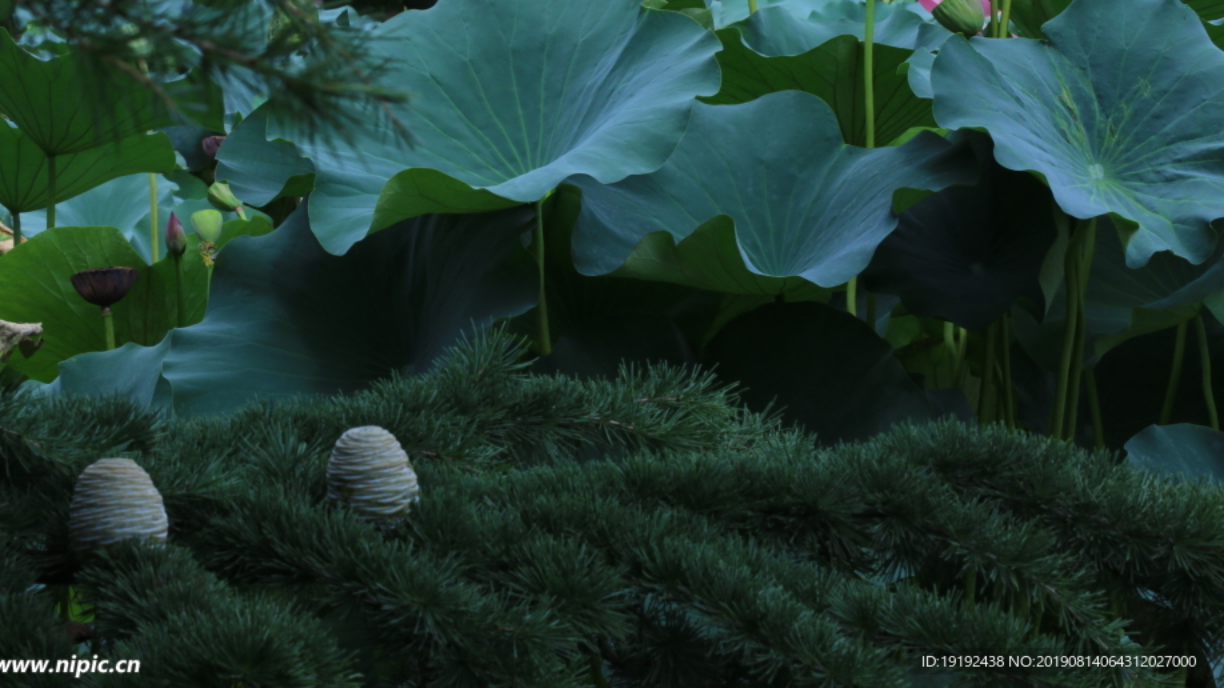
Question: the depth at the lotus stem at (1068, 324)?
Answer: Around 1.70 meters.

Question: depth of the spot at (932, 247)
Answer: Roughly 1.78 meters from the viewpoint.

Question: what depth is the large green lotus leaf at (518, 96) at
Answer: Its depth is about 1.90 meters.

Question: Need depth of the spot at (452, 404) from the camera.
Answer: Roughly 1.42 meters.

Question: Tell me the distance from the viewpoint to the spot at (591, 524).
Answer: It's 1.24 meters away.

